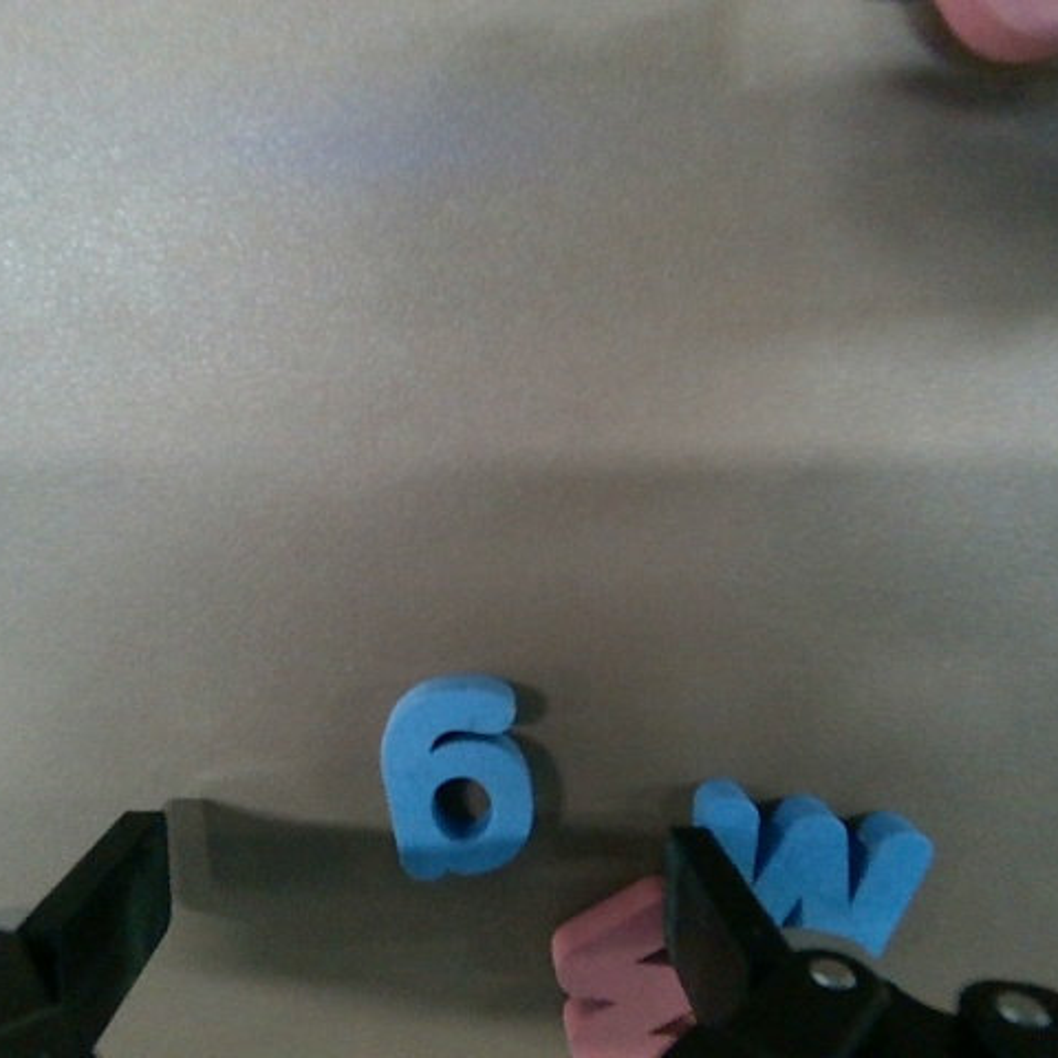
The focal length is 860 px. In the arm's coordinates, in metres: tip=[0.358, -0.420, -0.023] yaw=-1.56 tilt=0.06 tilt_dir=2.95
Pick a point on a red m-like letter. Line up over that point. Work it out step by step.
Red m-like letter: at (616, 992)
Spot straight below the gripper: (420, 861)
Error right in the image ≈ 0.035 m
Error up in the image ≈ -0.012 m
Image right, in the arm's axes = (cos(yaw), sin(yaw)) = (cos(-1.56), sin(-1.56)) = (0.011, -1.000)
Image up, in the arm's axes = (-sin(yaw), cos(yaw)) = (1.000, 0.011)
Move = error right · image right + error up · image up = 0.035 · (0.011, -1.000) + (-0.012) · (1.000, 0.011) = (-0.012, -0.035) m
Target = tip + move = (0.358, -0.420) + (-0.012, -0.035) = (0.346, -0.455) m
Length of the move = √((-0.012)² + (-0.035)²) = 0.037 m
Lined up already (within 0.02 m)? 0.037 ≥ 0.02, so no
